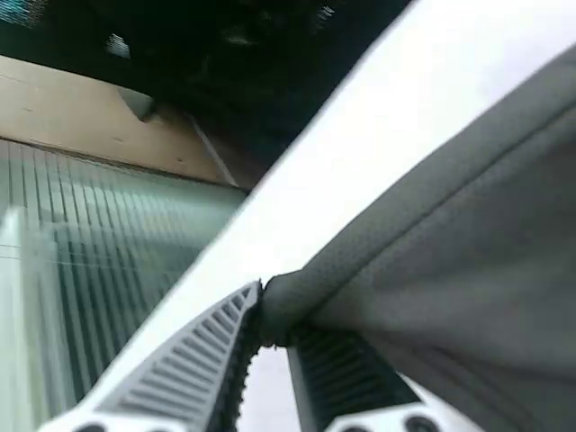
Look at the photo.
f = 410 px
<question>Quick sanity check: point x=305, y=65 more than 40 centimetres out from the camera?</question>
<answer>yes</answer>
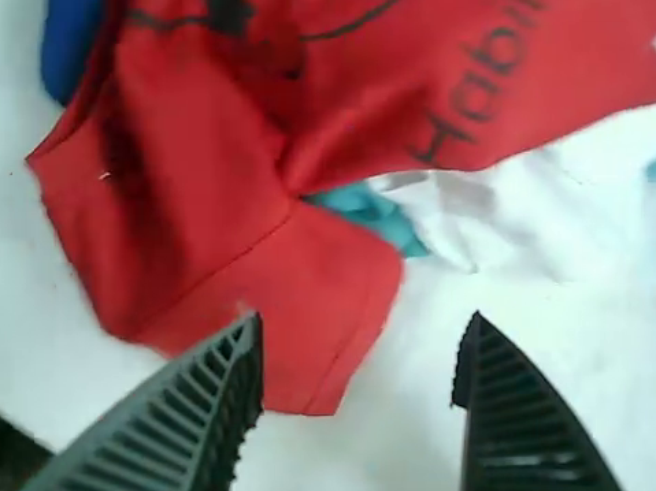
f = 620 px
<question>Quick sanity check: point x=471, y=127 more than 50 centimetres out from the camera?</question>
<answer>no</answer>
